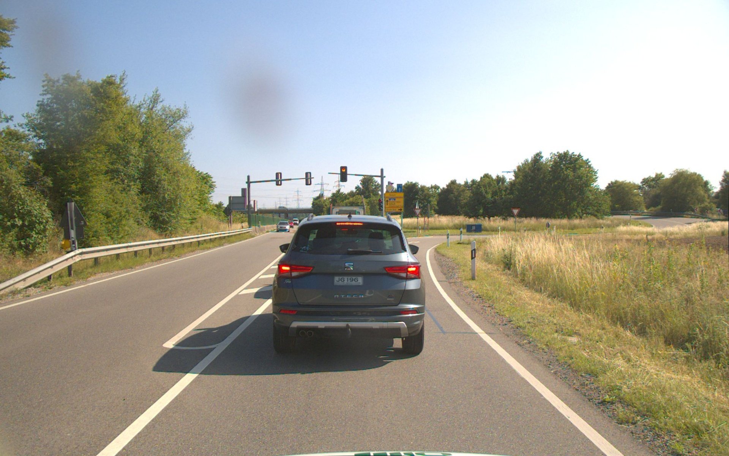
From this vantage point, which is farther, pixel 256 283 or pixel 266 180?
pixel 266 180

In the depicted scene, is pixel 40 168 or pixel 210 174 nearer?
pixel 40 168

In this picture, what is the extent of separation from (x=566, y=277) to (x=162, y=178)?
90.1 ft

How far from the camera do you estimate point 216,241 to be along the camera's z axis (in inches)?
1557

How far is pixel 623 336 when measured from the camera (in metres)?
9.16

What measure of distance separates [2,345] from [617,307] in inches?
377

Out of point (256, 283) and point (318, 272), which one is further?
point (256, 283)

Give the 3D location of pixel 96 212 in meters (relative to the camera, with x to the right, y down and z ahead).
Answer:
(-11.71, -0.47, 26.16)

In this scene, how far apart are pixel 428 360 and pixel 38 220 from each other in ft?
56.1

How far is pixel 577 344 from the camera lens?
316 inches

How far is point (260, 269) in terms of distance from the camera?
19.3m

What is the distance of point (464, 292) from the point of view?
14.5 m

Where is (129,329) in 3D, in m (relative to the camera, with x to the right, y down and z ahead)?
(-3.45, 1.44, 8.79)

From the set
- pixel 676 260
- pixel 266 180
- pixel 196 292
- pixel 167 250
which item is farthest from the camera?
pixel 266 180

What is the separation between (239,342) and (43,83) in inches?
798

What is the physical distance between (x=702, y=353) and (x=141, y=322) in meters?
7.95

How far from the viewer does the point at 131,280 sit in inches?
629

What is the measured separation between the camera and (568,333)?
8612mm

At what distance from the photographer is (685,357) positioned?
7925 mm

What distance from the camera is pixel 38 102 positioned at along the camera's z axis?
23.0 meters

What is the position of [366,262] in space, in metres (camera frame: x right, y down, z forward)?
(-0.05, 0.39, 6.65)

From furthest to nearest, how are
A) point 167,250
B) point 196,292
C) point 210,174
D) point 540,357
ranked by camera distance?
point 210,174 > point 167,250 > point 196,292 > point 540,357

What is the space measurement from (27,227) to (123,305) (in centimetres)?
1053
